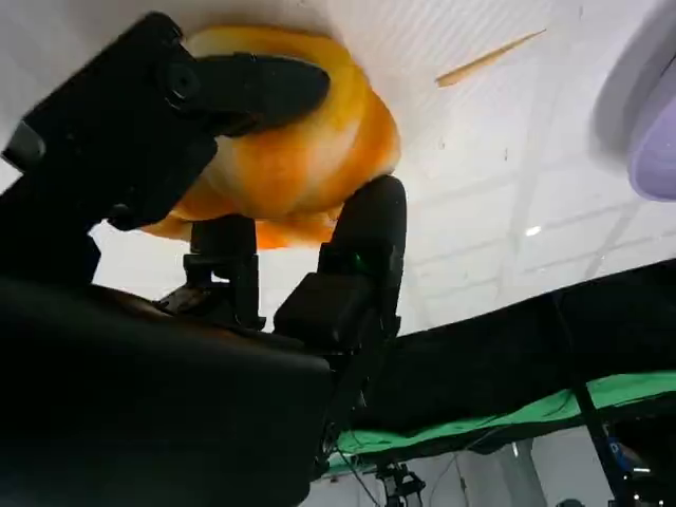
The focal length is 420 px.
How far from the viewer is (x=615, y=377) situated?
2.162ft

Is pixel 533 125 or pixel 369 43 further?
pixel 533 125

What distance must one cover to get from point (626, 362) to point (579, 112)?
0.629 metres

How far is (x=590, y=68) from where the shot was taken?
0.176m

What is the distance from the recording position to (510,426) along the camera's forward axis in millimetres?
843

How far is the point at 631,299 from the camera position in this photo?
712 millimetres

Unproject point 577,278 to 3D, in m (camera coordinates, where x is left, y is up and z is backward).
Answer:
(-0.247, -0.021, -0.425)

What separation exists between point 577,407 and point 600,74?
0.713 m

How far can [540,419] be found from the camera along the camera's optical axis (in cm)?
73.8

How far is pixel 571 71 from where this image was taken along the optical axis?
0.176m

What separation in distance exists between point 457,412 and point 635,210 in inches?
19.17

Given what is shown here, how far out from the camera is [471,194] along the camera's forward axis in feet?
0.822

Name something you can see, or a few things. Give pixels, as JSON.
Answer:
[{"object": "roll", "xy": [301, 158]}]

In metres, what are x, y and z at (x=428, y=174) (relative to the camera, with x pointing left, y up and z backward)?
(-0.049, 0.045, -0.224)

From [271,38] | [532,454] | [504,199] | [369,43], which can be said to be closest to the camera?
[271,38]

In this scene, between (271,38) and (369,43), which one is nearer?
(271,38)

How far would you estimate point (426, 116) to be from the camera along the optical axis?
7.29 inches

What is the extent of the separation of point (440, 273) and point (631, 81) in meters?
0.196
